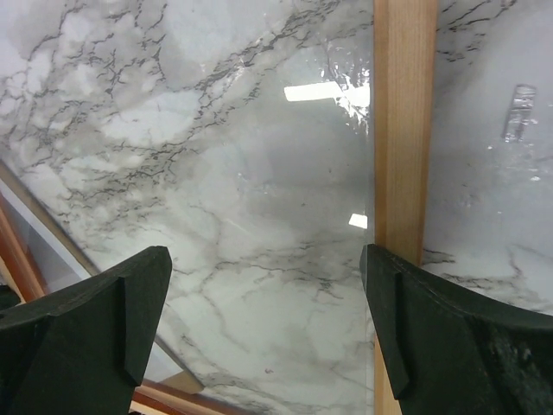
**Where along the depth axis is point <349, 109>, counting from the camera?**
14.6 cm

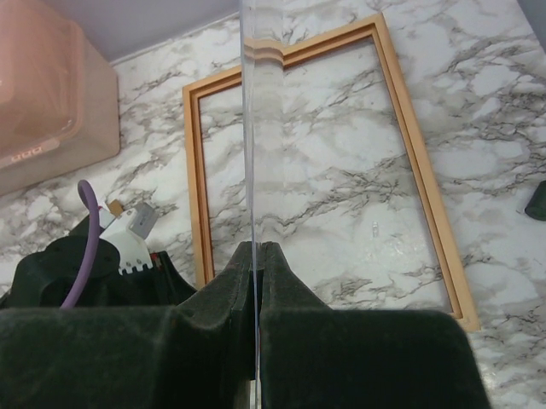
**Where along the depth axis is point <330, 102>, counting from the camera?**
50.4 cm

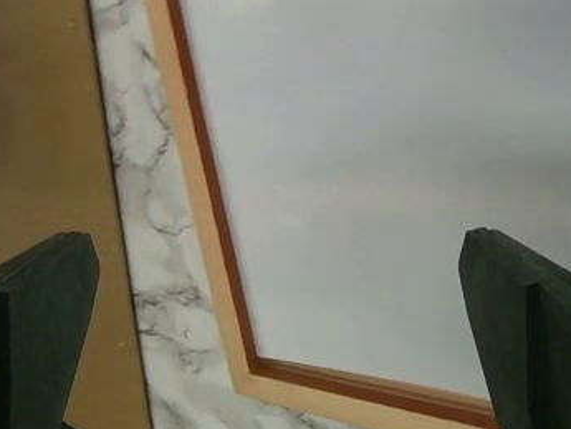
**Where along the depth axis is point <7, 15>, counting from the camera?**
37.9 cm

